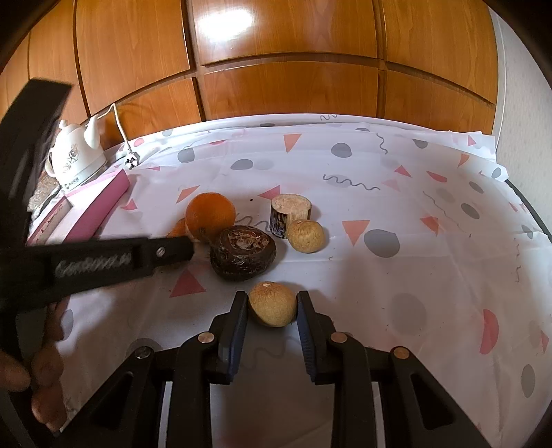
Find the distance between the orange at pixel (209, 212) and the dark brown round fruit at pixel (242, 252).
4.4 centimeters

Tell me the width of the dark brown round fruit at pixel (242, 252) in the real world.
4.0 centimeters

